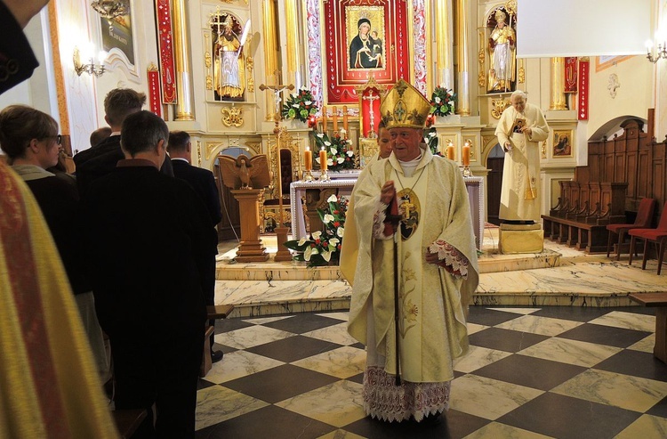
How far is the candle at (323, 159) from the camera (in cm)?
798.4
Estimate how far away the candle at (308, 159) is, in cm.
780.5
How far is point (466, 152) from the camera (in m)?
7.926
